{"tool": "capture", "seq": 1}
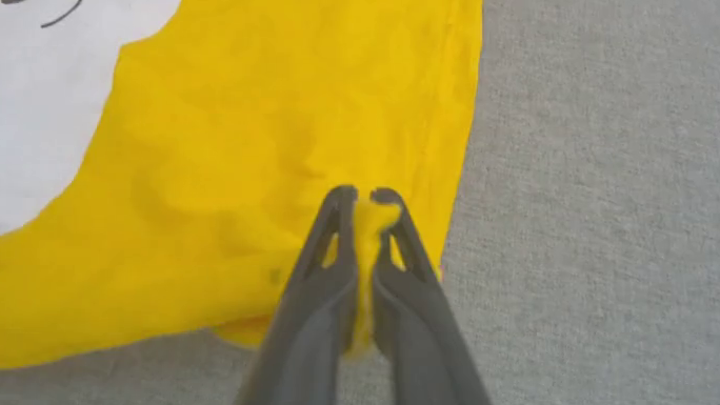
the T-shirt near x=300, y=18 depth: 0.23 m
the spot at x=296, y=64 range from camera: 0.21 m
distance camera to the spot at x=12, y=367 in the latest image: 0.15 m
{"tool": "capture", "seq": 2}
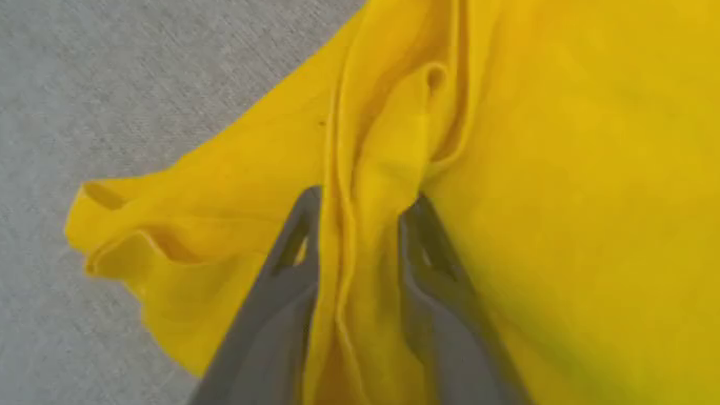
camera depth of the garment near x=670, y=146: 0.10 m
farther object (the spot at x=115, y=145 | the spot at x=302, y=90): the spot at x=115, y=145
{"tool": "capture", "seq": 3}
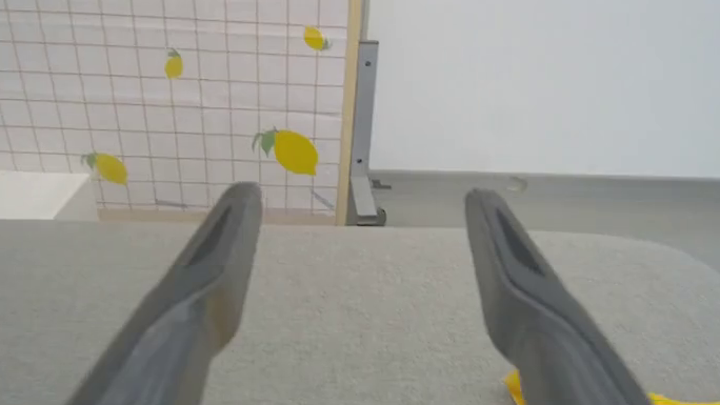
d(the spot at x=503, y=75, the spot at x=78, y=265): 0.92 m
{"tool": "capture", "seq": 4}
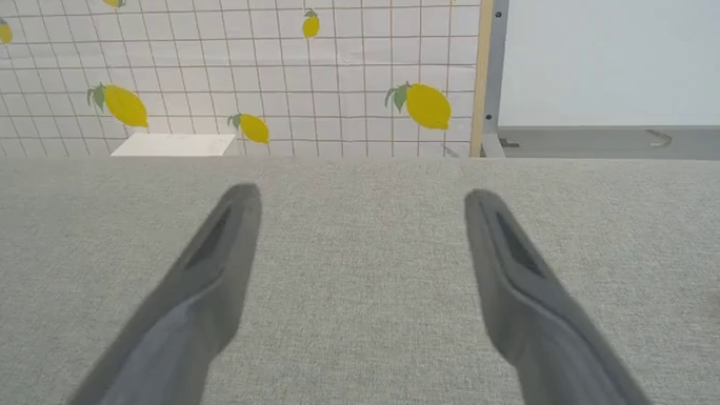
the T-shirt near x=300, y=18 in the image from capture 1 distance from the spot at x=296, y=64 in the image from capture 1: 0.03 m
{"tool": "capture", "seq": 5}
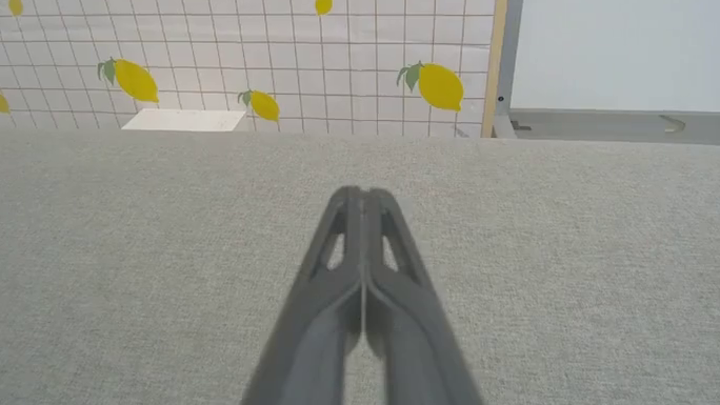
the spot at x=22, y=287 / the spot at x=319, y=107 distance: 0.74 m
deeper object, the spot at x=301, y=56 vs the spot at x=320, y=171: the spot at x=301, y=56
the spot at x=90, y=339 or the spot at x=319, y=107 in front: the spot at x=90, y=339
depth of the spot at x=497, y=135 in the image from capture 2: 0.11 m
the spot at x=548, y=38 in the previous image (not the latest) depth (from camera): 1.03 m
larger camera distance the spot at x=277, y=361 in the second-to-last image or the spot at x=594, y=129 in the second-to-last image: the spot at x=594, y=129 in the second-to-last image
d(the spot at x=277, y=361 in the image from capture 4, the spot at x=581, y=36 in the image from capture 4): 0.99 m
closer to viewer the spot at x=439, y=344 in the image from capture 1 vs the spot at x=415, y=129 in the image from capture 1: the spot at x=439, y=344 in the image from capture 1
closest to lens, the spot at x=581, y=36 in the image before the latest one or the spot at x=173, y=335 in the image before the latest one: the spot at x=173, y=335 in the image before the latest one
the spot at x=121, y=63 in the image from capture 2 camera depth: 0.14 m
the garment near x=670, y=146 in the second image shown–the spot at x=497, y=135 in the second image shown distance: 0.03 m
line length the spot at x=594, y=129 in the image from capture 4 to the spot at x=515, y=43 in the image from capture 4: 0.27 m
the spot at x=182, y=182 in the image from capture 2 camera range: 0.12 m
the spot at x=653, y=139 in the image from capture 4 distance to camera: 1.14 m
